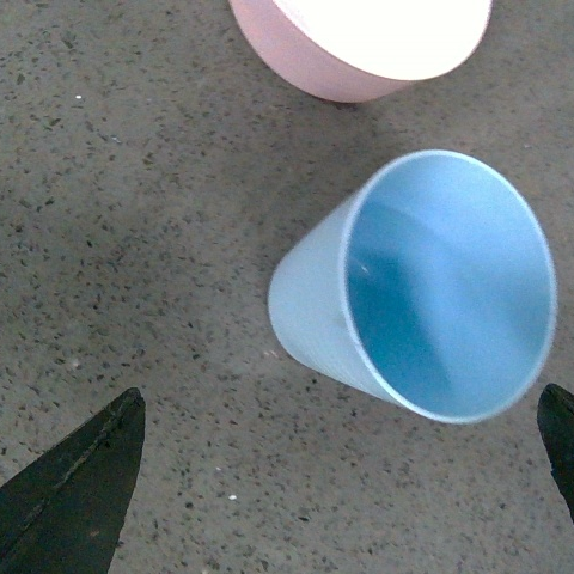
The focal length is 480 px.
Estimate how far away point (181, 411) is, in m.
0.174
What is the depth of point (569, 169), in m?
0.284
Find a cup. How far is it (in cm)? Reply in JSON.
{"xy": [306, 38], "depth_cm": 16.7}
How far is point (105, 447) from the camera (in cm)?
8.1
